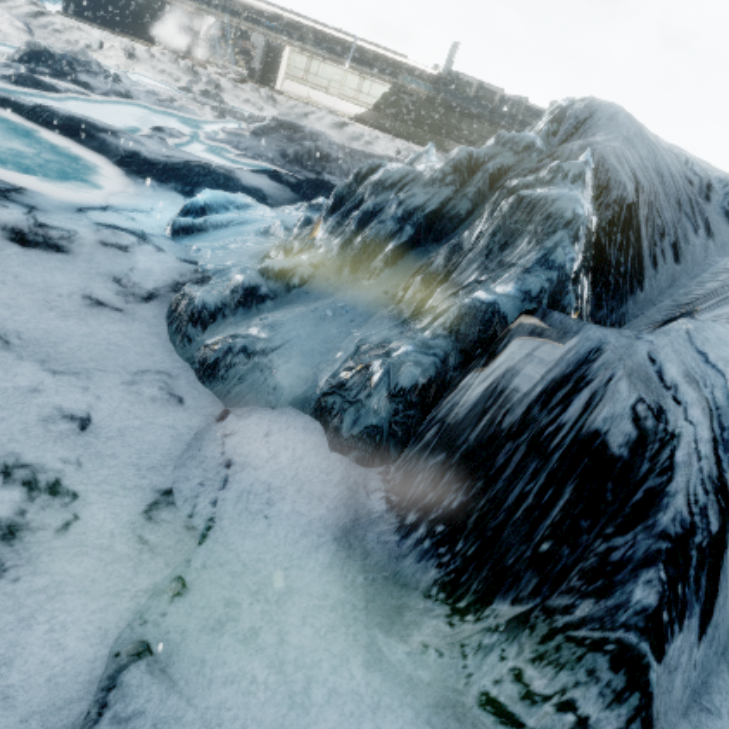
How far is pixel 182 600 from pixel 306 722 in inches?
59.1

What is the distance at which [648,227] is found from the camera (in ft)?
26.5

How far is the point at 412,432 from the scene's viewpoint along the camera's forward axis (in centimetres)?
596

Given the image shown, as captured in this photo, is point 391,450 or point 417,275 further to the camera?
point 417,275

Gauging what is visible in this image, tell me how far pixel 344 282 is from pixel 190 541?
435 cm

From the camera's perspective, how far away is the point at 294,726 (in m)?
3.73

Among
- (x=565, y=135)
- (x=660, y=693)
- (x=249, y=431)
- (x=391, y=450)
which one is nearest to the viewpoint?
(x=660, y=693)

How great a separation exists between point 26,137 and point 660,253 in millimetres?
16168

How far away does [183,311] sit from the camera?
8249 millimetres

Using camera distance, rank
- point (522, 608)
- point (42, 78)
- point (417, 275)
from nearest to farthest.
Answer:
point (522, 608), point (417, 275), point (42, 78)

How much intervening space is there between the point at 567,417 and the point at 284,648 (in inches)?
110

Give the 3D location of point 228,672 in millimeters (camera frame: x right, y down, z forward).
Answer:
(-1004, 2265, 4072)

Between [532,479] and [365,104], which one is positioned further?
[365,104]

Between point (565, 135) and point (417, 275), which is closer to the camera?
point (417, 275)

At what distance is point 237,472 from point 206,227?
25.3 ft

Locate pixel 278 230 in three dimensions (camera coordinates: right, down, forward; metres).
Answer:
(-1.84, -2.87, 11.73)

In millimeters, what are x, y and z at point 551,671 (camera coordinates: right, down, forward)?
(1250, 2051, 3767)

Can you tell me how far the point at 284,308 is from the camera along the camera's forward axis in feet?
26.3

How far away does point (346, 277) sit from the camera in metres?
8.19

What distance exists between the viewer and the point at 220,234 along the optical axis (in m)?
12.0

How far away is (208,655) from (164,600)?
687 millimetres

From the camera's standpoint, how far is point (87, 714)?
3.75 metres

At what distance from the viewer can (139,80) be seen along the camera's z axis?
1112 inches
